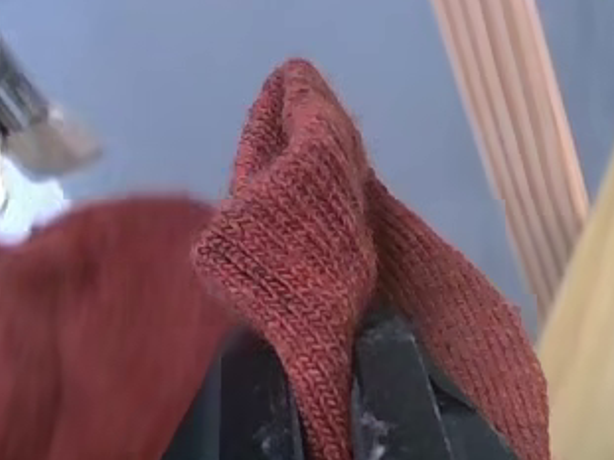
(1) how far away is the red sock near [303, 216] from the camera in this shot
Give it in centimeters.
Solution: Around 8.8 cm.
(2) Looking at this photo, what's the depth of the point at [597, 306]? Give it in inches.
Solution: Around 13.7 in.
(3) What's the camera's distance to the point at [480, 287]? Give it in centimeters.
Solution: Around 10.9 cm.
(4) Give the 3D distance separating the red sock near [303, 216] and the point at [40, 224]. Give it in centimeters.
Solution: Around 7.5 cm.
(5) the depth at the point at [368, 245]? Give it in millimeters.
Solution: Around 95 mm.
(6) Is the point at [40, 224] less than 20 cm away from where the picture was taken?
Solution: Yes.
